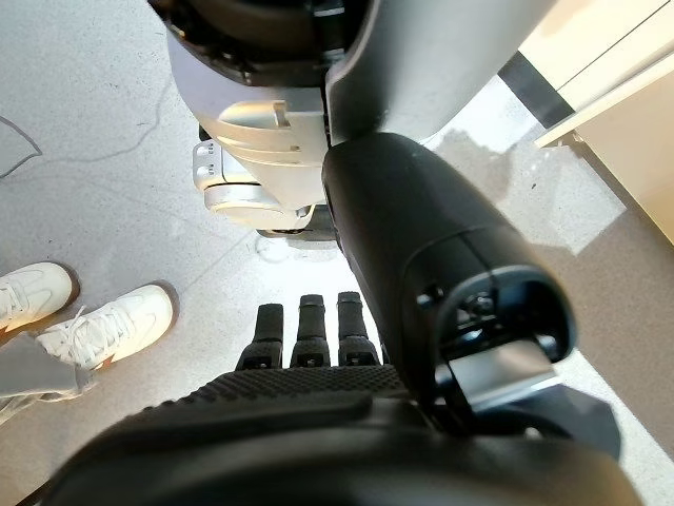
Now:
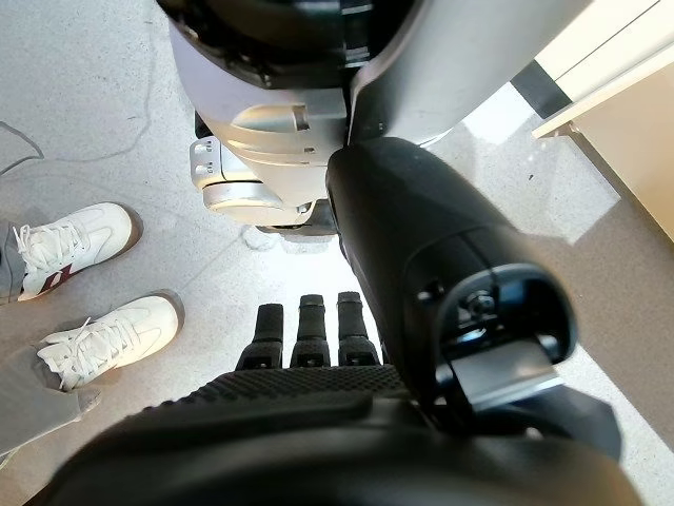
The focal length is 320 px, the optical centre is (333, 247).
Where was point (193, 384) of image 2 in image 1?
[191, 386]
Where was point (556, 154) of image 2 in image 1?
[560, 163]
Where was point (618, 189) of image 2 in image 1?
[623, 199]
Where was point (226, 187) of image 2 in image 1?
[227, 188]
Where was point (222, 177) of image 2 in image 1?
[223, 179]
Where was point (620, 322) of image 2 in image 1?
[627, 334]
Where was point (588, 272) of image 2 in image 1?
[592, 283]
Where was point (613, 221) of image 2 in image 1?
[618, 232]
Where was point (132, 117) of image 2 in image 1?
[141, 123]
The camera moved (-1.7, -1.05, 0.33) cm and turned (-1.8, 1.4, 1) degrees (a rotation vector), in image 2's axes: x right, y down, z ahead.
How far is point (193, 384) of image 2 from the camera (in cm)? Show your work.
Match in image 1: (191, 386)
Lens distortion: small
With the camera's turn undone = (191, 386) rotated by (1.8, -1.4, -1) degrees = (186, 378)
Disparity in x = 186 − 193 = -7 px, too small to triangulate
Depth by eye ≈ 71.8 cm
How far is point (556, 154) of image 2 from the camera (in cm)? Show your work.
Match in image 1: (560, 163)
Lens distortion: small
With the camera's turn undone = (560, 163) rotated by (1.8, -1.4, -1) degrees = (549, 150)
Disparity in x = 549 − 556 = -7 px, too small to triangulate
Depth by eye ≈ 81.3 cm
